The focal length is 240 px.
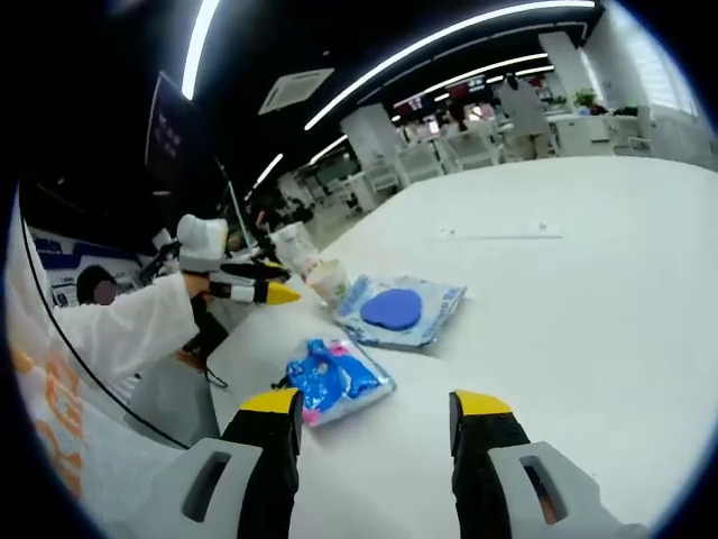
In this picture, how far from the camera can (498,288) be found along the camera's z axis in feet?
0.96

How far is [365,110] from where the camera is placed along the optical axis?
434.1cm

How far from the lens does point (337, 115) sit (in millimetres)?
4291

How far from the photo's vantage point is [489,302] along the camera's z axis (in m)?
0.28

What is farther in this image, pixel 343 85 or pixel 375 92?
pixel 375 92

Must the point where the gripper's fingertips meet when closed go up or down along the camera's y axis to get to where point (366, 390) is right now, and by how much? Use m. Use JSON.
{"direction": "down", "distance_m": 0.061}

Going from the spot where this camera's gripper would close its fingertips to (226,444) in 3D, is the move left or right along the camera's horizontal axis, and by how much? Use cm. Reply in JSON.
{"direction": "left", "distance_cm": 5.9}

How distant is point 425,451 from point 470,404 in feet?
0.44

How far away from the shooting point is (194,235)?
9.71 inches

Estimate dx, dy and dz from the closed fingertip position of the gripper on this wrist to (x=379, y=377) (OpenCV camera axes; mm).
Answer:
(-1, 55, 121)

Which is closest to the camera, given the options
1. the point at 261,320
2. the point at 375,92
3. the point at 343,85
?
the point at 261,320

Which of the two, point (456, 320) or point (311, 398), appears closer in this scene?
point (311, 398)

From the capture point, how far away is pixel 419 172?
2881mm

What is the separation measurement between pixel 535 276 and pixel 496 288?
6.1 centimetres

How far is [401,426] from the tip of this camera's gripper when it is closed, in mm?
119

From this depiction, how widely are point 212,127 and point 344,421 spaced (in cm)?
378.6

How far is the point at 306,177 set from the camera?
189.96 inches

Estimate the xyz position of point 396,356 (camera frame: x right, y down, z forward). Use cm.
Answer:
(3.3, 9.7, 28.7)

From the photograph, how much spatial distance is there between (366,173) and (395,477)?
4.18 m

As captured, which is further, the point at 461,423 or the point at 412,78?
the point at 412,78

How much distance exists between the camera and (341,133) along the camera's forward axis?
4524mm

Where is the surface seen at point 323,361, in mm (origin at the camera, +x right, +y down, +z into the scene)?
(-61, 106, 291)

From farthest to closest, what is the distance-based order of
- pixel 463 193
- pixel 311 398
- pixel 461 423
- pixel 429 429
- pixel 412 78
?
pixel 412 78, pixel 463 193, pixel 311 398, pixel 429 429, pixel 461 423

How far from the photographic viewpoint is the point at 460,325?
278 mm

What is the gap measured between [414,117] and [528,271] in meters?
3.61

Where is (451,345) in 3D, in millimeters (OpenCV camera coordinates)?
(95, 77, 260)

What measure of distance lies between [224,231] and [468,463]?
1.164 feet
